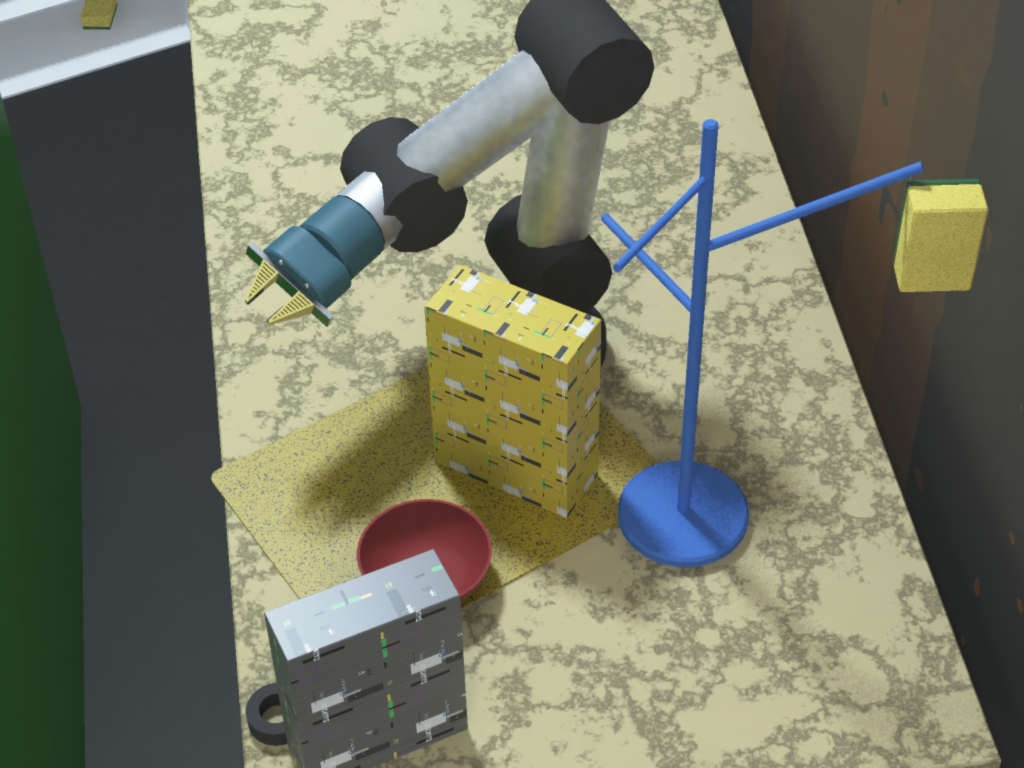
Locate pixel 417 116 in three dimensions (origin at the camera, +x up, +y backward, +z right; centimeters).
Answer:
(32.4, -245.2, -11.4)

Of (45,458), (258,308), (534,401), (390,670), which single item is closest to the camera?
(390,670)

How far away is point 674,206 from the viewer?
5.363 feet

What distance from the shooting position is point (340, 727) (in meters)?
1.763

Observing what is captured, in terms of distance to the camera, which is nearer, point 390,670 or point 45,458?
point 390,670

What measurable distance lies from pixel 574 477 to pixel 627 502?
0.207 feet

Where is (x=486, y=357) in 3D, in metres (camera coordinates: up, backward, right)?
(0.025, -1.910, -0.024)

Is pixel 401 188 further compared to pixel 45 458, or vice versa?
pixel 45 458

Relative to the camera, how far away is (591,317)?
1893mm

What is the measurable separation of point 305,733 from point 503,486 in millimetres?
392

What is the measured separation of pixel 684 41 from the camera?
2542 mm

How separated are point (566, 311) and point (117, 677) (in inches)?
53.03

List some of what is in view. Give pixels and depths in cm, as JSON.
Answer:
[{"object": "box", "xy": [514, 389], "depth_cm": 192.1}, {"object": "sponge", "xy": [939, 235], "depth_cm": 169.4}]

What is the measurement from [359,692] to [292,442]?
421mm

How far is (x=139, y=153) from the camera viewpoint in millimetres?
3779

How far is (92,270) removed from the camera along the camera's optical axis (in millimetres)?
3567

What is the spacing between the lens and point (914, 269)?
1722 mm

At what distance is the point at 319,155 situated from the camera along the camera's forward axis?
2406 millimetres
